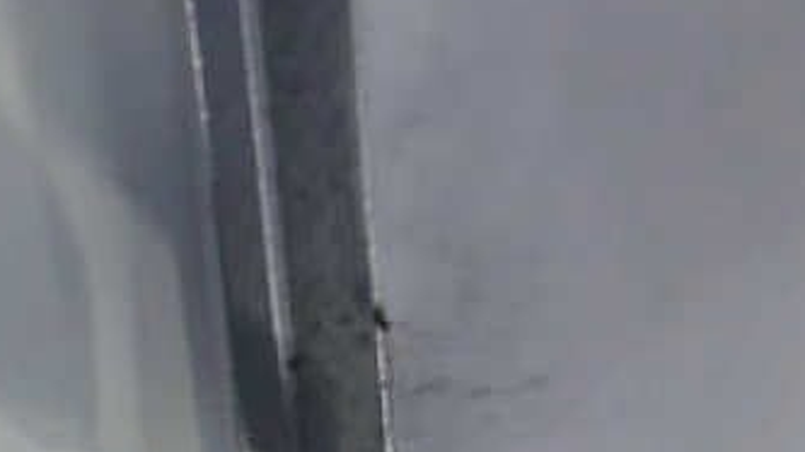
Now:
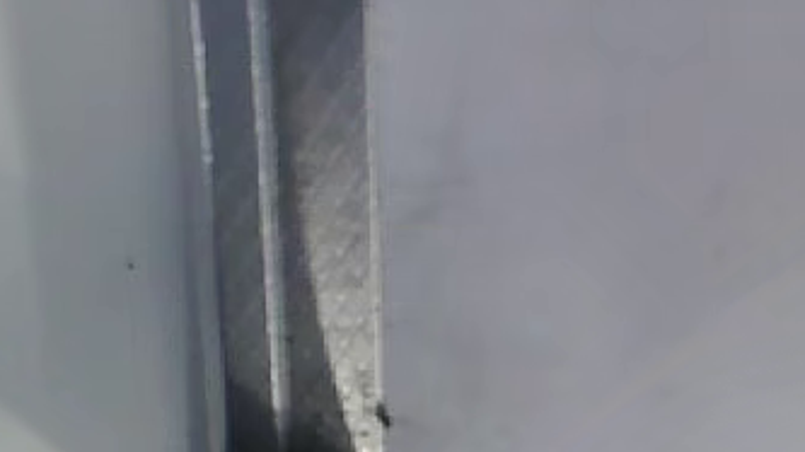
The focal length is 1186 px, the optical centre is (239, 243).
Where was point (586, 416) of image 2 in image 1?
[580, 319]
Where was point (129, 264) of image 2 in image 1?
[128, 176]
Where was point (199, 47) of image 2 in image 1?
out of view
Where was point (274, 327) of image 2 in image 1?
[270, 233]
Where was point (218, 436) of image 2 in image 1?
[220, 344]
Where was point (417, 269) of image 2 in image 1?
[407, 174]
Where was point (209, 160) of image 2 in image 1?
[201, 70]
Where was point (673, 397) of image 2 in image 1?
[666, 299]
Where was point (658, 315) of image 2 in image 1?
[648, 216]
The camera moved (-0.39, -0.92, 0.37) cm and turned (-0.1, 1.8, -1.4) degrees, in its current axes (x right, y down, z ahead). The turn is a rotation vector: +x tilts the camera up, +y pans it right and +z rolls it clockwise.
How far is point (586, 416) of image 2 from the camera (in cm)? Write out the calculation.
Same point in image 1: (580, 319)
Lens distortion: small
With the camera's turn undone = (580, 319) rotated by (0.1, -1.8, 1.4) degrees = (538, 324)
Shift in y = 324 − 416 = -92 px
Pixels from centre = 324 − 243 = 81 px
Depth = (focal length × move down − pixels from centre × move ahead) / shift = (1186 × (-0.92) − 81 × 0.37) / (-92) = (-1091.12 − 29.97) / (-92) = -1121.09 / (-92) = 12.2 cm
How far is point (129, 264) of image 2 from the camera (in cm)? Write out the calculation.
Same point in image 1: (128, 176)
Lens distortion: small
With the camera's turn undone = (128, 176) rotated by (0.1, -1.8, 1.4) degrees = (92, 171)
Shift in y = 171 − 264 = -93 px
Pixels from centre = 171 − 243 = -72 px
Depth = (focal length × move down − pixels from centre × move ahead) / shift = (1186 × (-0.92) − (-72) × 0.37) / (-93) = (-1091.12 − (-26.64)) / (-93) = -1064.48 / (-93) = 11.4 cm
